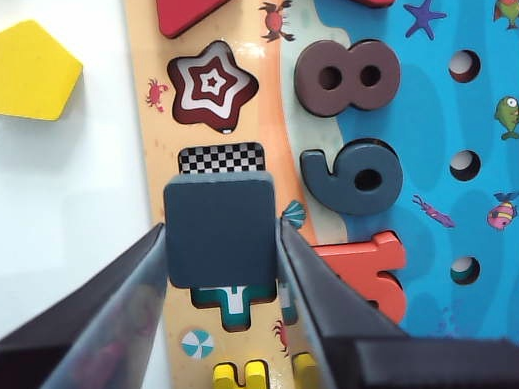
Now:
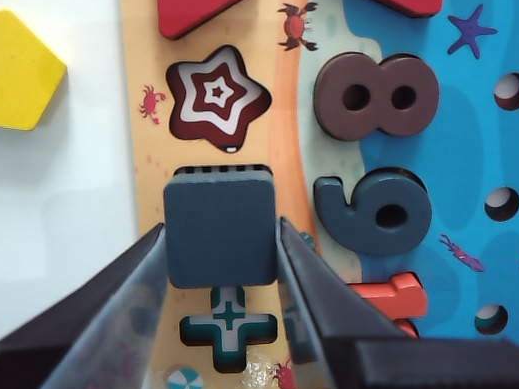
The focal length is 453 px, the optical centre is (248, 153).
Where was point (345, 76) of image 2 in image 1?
[320, 61]
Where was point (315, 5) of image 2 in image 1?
[290, 2]
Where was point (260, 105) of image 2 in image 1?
[249, 91]
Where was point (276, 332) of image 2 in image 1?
[275, 292]
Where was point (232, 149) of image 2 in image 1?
[227, 131]
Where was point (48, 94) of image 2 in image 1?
[68, 89]
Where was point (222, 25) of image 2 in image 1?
[212, 23]
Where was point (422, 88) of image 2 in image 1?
[386, 67]
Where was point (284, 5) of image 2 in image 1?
[264, 4]
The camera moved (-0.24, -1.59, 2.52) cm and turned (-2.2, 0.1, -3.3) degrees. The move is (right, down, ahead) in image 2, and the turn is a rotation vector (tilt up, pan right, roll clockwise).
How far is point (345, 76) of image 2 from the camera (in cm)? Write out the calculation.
Same point in image 1: (320, 61)
Lens distortion: small
Corrected for the turn = (320, 61) rotated by (2.2, -0.1, 3.3) degrees = (326, 47)
Parallax in y = 47 - 76 = -29 px
Pixels from centre = 47 - 153 = -106 px
Depth = (focal length × move down - pixels from centre × move ahead) / parallax = (453 × (-1.59) - (-106) × 2.52) / (-29) = (-720.27 - (-267.12)) / (-29) = -453.15 / (-29) = 15.6 cm
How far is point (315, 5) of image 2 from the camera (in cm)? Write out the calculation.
Same point in image 1: (290, 2)
Lens distortion: small
Corrected for the turn = (290, 2) rotated by (2.2, -0.1, 3.3) degrees = (299, -15)
Parallax in y = -15 - 5 = -20 px
Pixels from centre = -15 - 153 = -168 px
Depth = (focal length × move down - pixels from centre × move ahead) / parallax = (453 × (-1.59) - (-168) × 2.52) / (-20) = (-720.27 - (-423.36)) / (-20) = -296.91 / (-20) = 14.8 cm
